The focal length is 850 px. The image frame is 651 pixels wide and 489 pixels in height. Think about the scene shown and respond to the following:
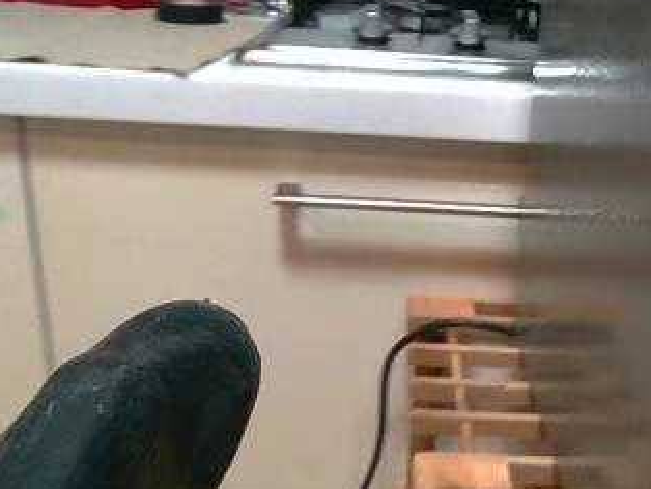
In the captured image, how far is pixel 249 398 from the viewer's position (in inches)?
4.07

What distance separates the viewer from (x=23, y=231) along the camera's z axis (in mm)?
675

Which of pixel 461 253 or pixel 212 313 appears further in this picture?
pixel 461 253

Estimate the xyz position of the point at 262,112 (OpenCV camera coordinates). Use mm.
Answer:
(-43, -94, 616)

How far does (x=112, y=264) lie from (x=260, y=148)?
0.151 meters

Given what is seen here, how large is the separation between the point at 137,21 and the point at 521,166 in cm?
43.2

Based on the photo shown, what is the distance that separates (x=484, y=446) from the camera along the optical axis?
0.483 meters

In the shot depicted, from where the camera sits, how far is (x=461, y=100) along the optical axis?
599mm

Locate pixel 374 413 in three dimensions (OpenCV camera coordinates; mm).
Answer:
(42, 140, 695)

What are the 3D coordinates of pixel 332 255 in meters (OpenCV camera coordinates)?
(0.007, 0.009, 0.654)

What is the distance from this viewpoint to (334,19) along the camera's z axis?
0.829m

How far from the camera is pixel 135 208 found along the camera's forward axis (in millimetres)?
659

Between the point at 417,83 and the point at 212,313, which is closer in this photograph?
the point at 212,313

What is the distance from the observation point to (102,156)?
25.52 inches

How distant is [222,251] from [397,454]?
0.218 meters

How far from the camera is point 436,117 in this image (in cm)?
60.5

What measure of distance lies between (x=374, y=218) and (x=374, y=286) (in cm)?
5.5

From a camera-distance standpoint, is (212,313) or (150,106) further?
(150,106)

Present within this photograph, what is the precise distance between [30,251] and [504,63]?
39.7 cm

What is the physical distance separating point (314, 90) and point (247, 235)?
0.124 metres

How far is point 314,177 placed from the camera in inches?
25.03
